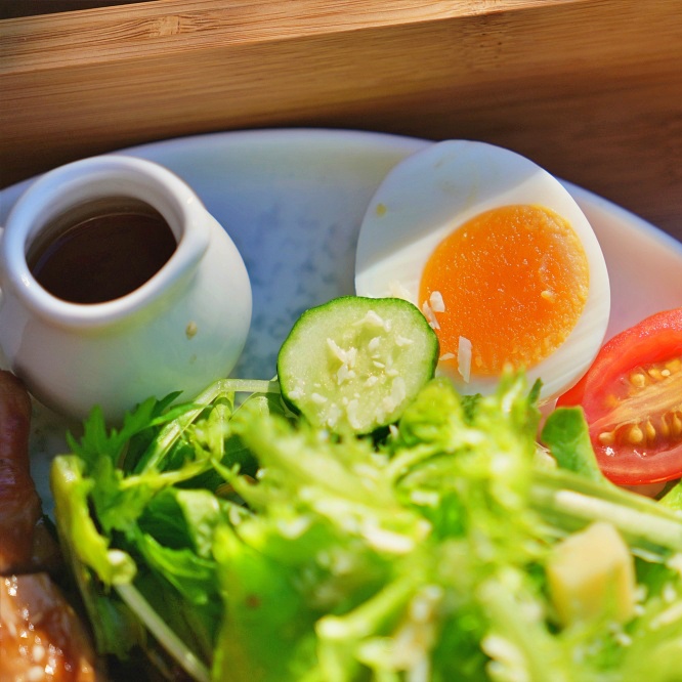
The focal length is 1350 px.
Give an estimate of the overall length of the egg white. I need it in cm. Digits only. 5.4
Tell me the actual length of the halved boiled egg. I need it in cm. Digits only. 5.5
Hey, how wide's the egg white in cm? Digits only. 3.7
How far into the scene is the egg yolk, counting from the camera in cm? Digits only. 26.7
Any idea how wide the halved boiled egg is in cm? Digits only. 3.8
